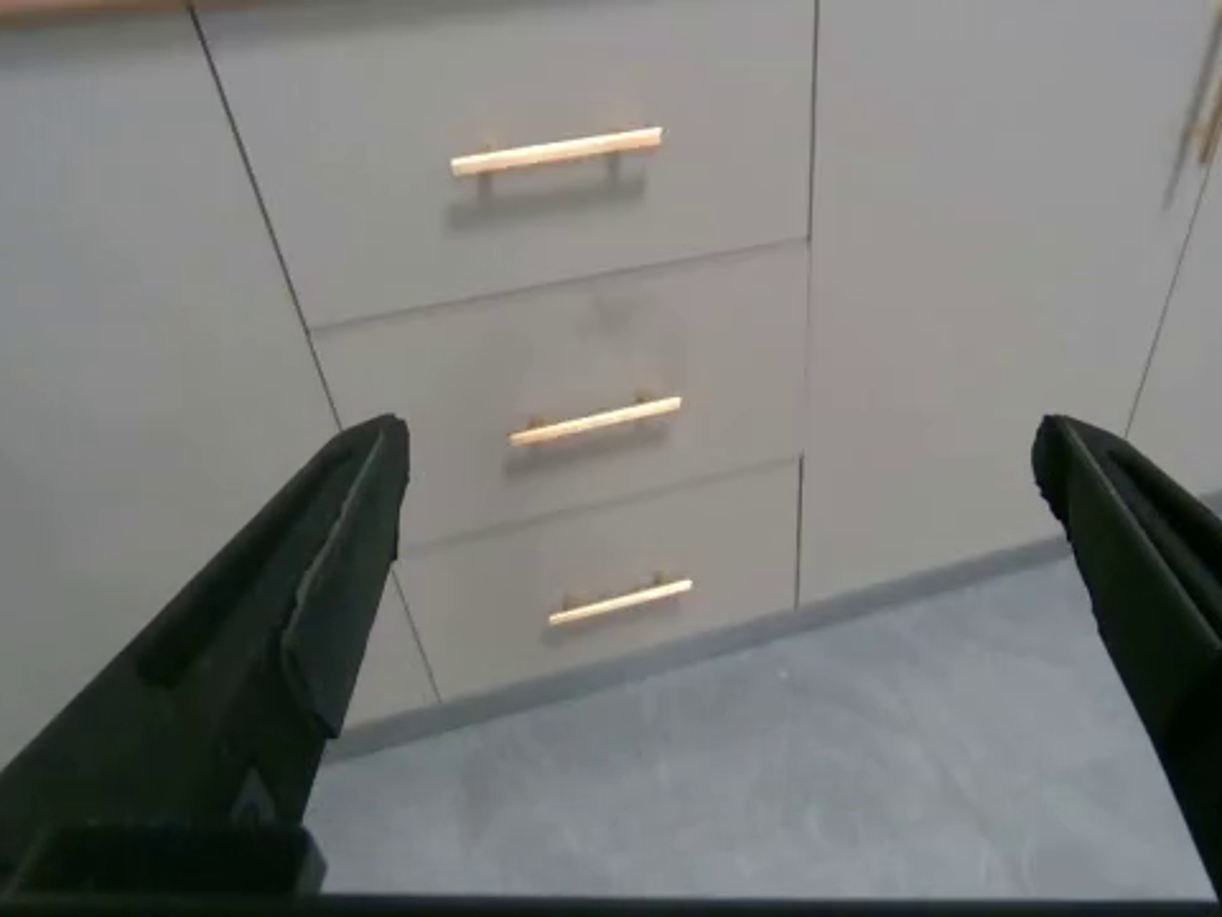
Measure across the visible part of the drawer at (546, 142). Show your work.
Actual size ≈ 38.1 cm
Edge pixels: (256, 168), (808, 120)
Apparent size = √((808 - 256)² + (168 - 120)²) = 554 px
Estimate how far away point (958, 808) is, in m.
0.821
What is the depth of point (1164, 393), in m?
0.923
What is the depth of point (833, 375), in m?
0.754
